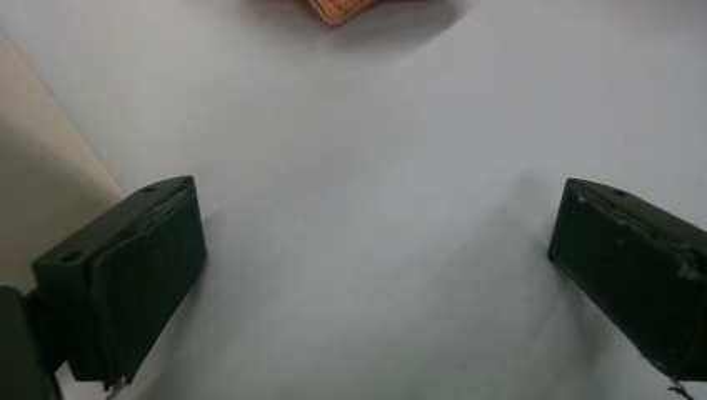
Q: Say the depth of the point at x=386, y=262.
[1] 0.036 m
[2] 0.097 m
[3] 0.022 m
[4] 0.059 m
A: [2]
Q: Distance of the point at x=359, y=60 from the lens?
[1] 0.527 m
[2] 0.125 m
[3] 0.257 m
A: [2]
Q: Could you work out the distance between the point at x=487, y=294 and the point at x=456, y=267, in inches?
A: 0.4 in
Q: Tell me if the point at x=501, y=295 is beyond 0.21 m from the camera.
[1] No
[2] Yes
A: [1]
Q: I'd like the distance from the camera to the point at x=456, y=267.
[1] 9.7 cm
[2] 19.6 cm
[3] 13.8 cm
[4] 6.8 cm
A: [1]
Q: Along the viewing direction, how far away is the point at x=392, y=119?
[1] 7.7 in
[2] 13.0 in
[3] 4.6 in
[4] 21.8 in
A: [3]
